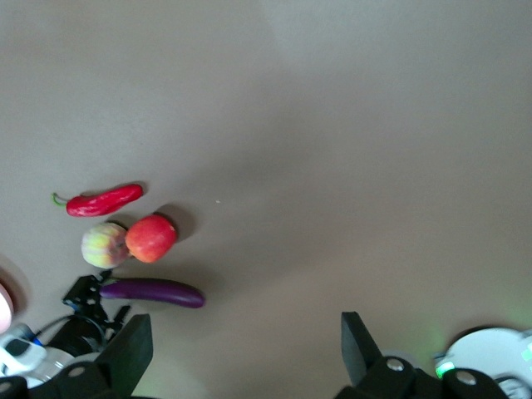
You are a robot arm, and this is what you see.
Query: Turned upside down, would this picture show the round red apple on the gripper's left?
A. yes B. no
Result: B
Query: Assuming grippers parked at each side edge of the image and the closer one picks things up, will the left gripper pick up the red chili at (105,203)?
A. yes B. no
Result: A
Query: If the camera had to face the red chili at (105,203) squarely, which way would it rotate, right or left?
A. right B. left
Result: B
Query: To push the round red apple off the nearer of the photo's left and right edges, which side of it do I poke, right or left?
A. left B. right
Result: B
